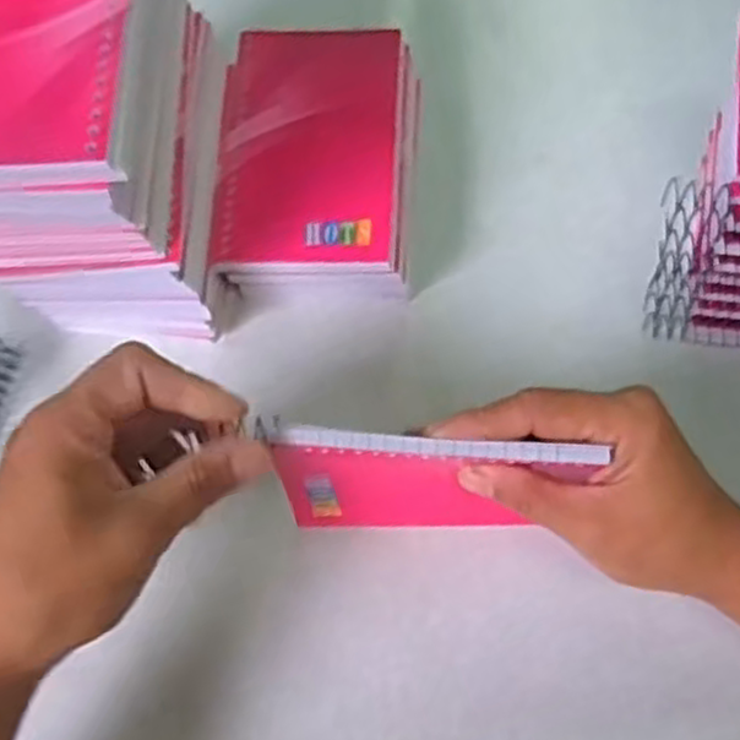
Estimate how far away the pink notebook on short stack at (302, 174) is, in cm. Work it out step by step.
Opposite edges: (310, 30), (310, 277)
True size ≈ 11.5 cm
Size in the image = 277 - 30 = 247 px
Focal length ≈ 880 px
Distance from the camera = focal length · true size / size in the image = 880 · 11.5 / 247 = 41.0 cm
